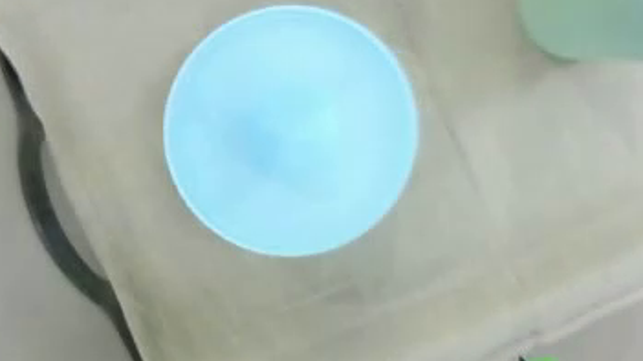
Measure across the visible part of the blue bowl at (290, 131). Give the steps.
True size ≈ 12.2 cm
Edge pixels: (291, 6), (291, 255)
Size in pixels = 255 − 6 = 249 px
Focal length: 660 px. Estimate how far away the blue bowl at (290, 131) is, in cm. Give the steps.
Depth = focal length × true size ÷ size in pixels = 660 × 12.2 ÷ 249 = 32.3 cm
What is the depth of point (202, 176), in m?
0.316
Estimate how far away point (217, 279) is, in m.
0.342
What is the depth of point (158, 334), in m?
0.344
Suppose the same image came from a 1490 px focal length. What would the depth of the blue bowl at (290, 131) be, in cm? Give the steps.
Depth = focal length × true size ÷ size in pixels = 1490 × 12.2 ÷ 249 = 73.0 cm
